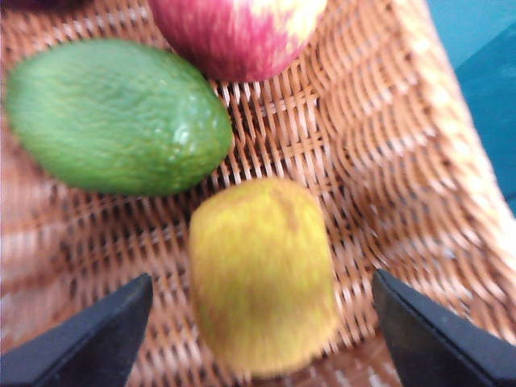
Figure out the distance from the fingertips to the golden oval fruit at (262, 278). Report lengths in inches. 0.1 inches.
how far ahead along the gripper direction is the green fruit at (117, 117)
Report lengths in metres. 0.019 metres.
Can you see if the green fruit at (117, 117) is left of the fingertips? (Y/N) Y.
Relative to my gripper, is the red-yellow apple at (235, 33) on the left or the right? Left.
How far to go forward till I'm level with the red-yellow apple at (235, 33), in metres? 0.034 metres.
